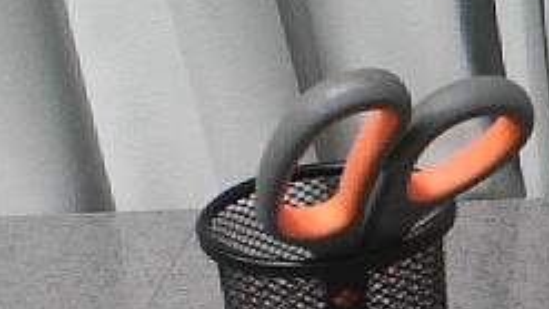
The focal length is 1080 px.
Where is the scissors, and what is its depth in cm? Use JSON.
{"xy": [381, 194], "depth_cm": 31.2}
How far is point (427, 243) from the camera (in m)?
0.344
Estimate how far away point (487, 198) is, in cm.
62.9
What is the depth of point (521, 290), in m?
0.508
